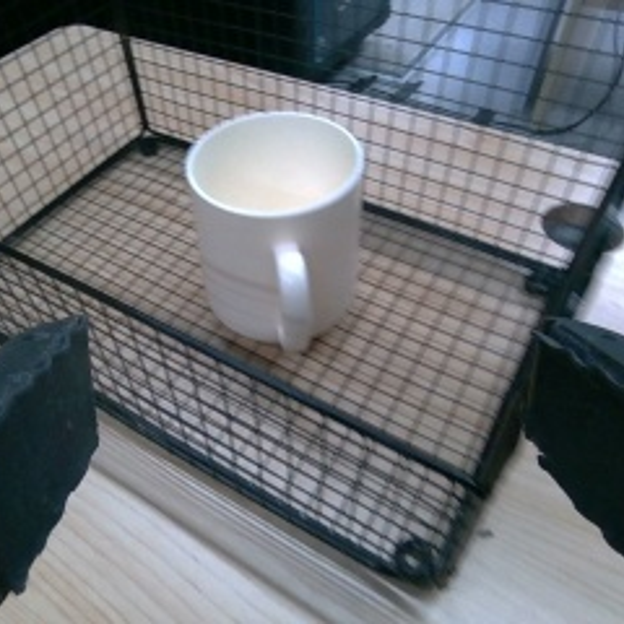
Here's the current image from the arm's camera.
How long is the white mug?
116 mm.
depth from camera for the white mug
233 mm.
Could you tell me whether the white mug would fit into a gap 130 mm wide?
Yes.
